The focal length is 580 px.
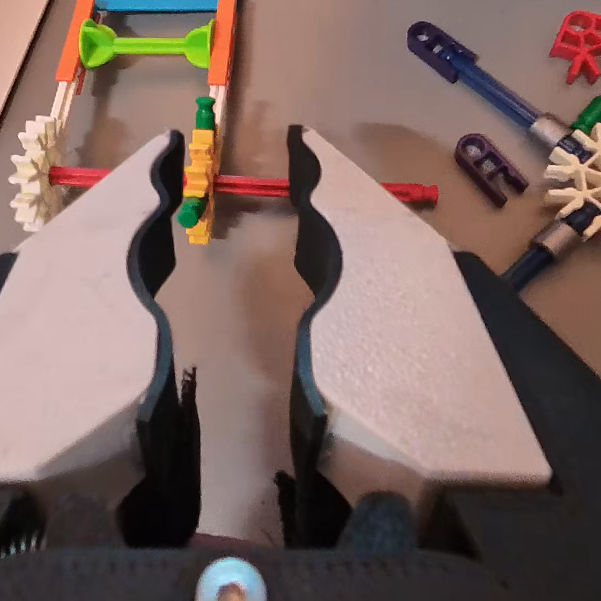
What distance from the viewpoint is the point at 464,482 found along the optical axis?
2.72 inches

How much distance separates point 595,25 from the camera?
182 mm

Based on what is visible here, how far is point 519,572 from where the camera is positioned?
0.063 m

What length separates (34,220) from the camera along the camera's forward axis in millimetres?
171

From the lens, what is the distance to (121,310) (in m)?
0.082

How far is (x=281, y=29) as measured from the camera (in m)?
0.199

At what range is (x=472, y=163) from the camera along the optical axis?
178 mm

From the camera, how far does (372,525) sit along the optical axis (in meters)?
0.064
